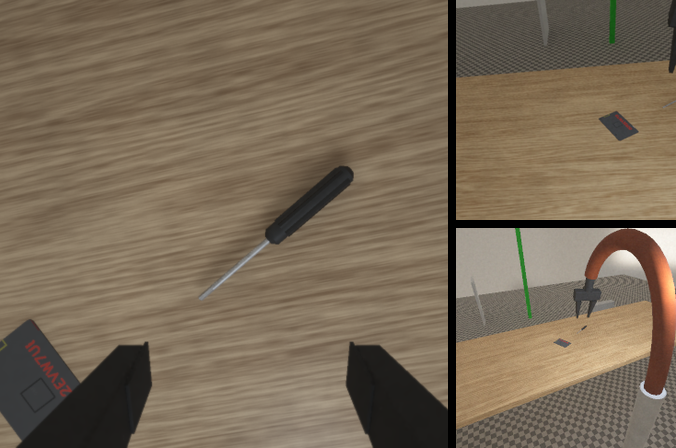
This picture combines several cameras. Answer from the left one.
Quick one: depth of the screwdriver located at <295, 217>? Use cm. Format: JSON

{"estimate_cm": 18.1}

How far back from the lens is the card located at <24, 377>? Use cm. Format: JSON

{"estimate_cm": 21.6}

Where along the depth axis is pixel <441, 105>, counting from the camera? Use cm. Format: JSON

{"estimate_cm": 18.0}

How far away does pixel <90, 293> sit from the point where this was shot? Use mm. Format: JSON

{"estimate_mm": 210}

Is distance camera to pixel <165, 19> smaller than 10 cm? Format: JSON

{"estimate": false}

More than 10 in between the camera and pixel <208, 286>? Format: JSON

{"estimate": false}

